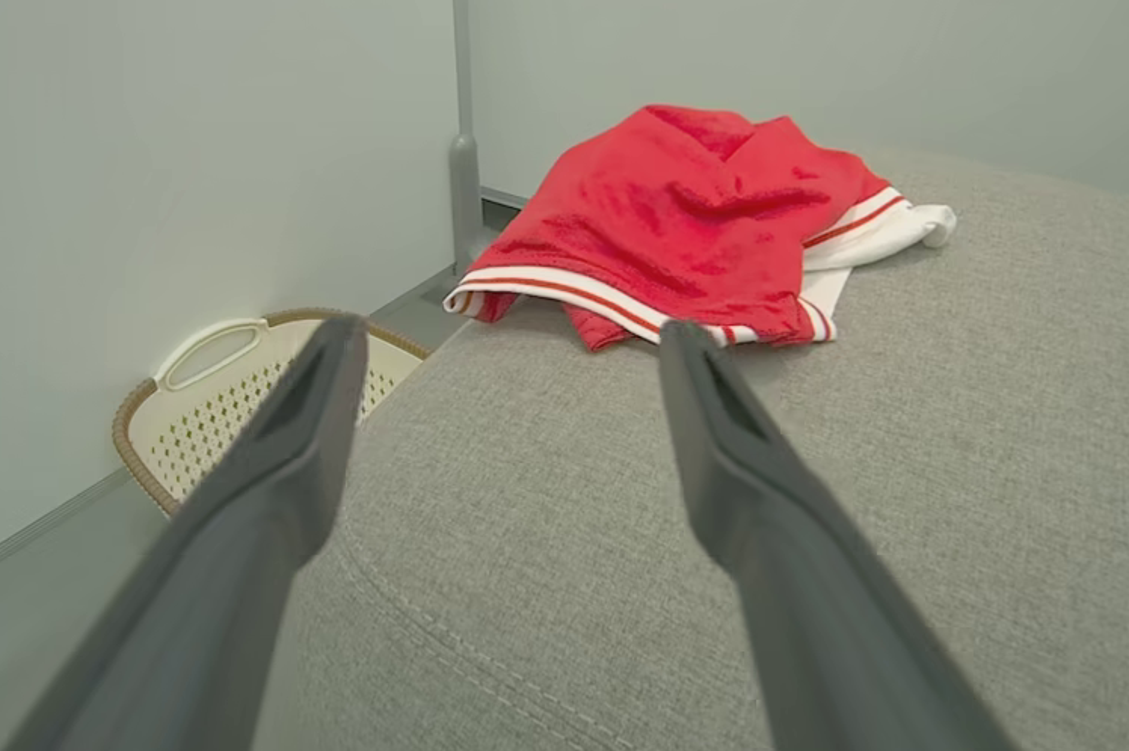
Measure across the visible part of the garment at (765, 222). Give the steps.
Real size ~ 22.6 cm
Endpoints: (505, 231), (952, 217)
Size in pixels = sqrt((952 - 505)**2 + (231 - 217)**2) = 447 px
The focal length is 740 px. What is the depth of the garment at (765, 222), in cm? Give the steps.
Depth = focal length * real size / size in pixels = 740 * 22.6 / 447 = 37.4 cm
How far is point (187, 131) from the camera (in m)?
0.598
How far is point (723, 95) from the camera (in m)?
0.878
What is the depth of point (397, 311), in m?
0.901
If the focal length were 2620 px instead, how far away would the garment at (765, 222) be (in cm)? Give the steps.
Depth = focal length * real size / size in pixels = 2620 * 22.6 / 447 = 132.5 cm
